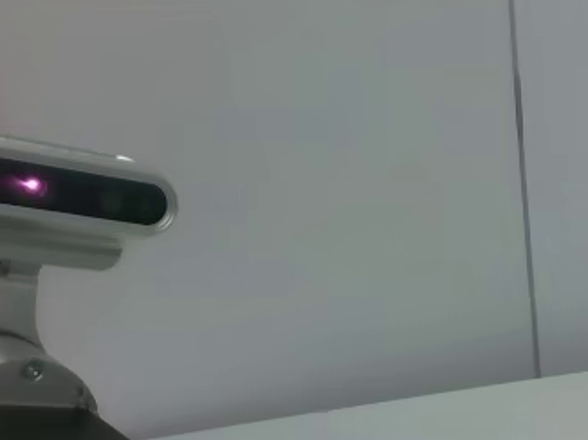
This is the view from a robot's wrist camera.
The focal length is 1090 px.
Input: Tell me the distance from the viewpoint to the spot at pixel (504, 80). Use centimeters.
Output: approx. 84.4 cm
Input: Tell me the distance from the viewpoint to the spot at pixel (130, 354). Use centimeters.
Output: approx. 80.4 cm
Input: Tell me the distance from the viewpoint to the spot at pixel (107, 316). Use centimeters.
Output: approx. 79.7 cm
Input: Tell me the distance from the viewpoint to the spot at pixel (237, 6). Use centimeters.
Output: approx. 80.5 cm
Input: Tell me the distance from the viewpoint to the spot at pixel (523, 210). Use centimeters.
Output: approx. 85.6 cm
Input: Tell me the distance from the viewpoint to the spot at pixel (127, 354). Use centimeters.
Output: approx. 80.4 cm
